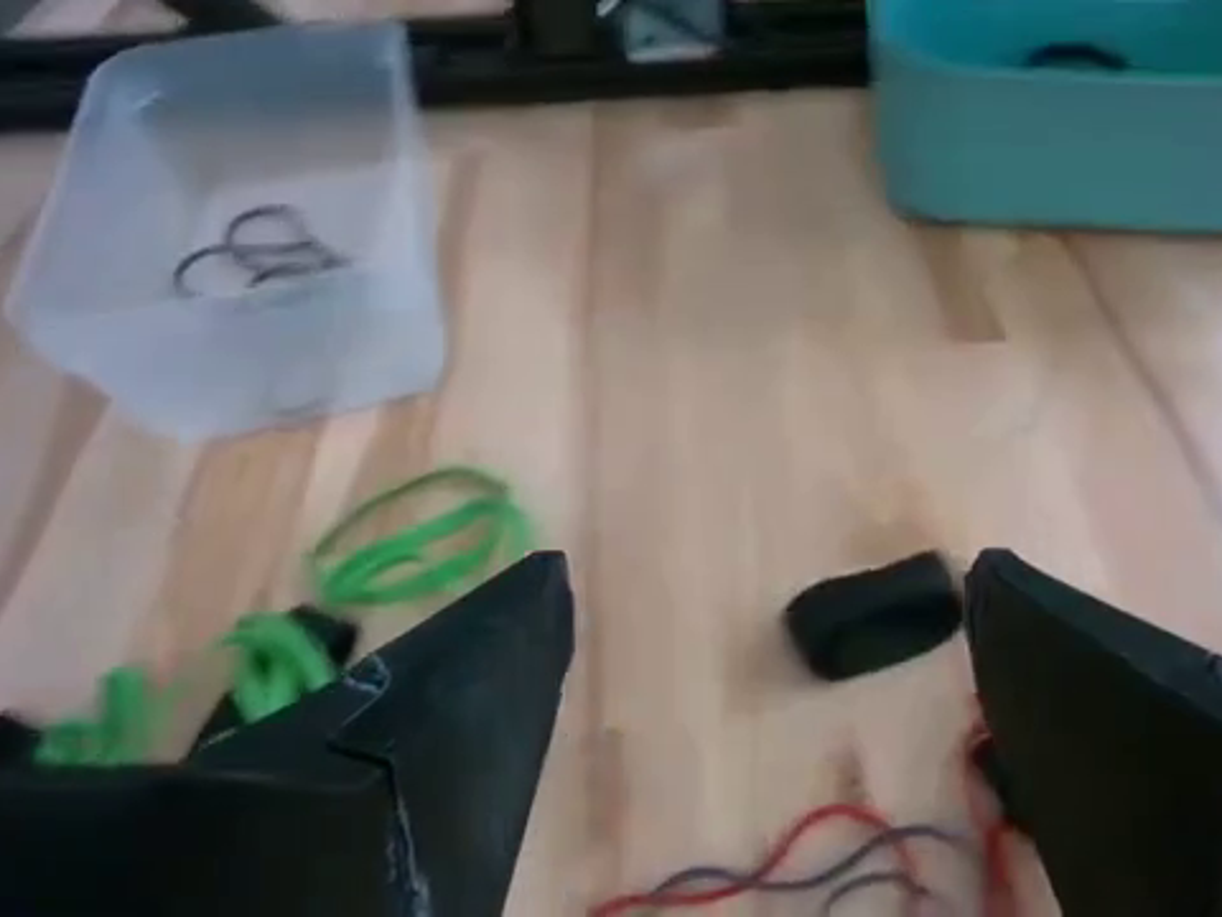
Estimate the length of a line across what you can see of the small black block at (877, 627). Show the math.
Actual span ≈ 2.8 cm
Edge pixels: (862, 572), (888, 665)
Span in the image = √((888 − 862)² + (665 − 572)²) = 97 px
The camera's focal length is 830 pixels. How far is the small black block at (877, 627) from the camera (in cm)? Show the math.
Distance = focal length × actual span ÷ span in the image = 830 × 2.8 ÷ 97 = 24.0 cm
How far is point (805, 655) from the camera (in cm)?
23.8
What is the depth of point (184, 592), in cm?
26.1
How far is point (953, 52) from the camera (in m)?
0.42
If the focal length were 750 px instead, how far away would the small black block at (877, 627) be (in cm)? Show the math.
Distance = focal length × actual span ÷ span in the image = 750 × 2.8 ÷ 97 = 21.6 cm
